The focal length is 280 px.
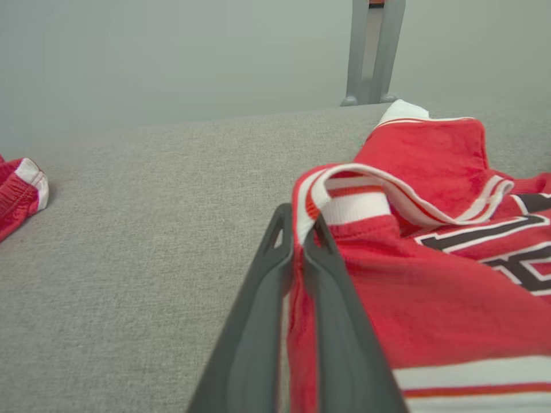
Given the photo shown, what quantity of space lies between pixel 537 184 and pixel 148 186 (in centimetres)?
29.2

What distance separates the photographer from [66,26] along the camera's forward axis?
483 mm

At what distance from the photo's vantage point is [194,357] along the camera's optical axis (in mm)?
147

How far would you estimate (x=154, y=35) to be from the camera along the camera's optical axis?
504mm

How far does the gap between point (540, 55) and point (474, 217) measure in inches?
28.70

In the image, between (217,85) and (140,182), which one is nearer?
(140,182)

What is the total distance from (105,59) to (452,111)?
0.593 meters

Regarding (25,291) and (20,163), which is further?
(20,163)

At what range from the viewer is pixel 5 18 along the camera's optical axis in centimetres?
46.4

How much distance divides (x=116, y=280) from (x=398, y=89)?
0.650m

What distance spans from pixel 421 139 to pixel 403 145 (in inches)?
0.56

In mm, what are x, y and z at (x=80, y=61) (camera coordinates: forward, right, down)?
(525, -367, -275)

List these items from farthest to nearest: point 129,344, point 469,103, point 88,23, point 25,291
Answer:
point 88,23
point 469,103
point 25,291
point 129,344

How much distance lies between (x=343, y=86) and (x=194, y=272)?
556 mm

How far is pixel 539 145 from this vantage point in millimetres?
237

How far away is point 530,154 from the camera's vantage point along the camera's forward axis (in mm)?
228

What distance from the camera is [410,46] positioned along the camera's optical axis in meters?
0.543

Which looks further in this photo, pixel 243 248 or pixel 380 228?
pixel 243 248

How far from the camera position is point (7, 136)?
615mm

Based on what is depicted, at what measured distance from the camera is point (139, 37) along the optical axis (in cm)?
50.5

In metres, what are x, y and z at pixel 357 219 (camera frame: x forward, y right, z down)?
(0.135, 0.040, 0.006)

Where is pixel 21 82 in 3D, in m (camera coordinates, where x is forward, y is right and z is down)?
(0.541, -0.496, -0.243)

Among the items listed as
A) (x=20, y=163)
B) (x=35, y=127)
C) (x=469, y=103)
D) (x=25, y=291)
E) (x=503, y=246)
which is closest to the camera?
(x=503, y=246)
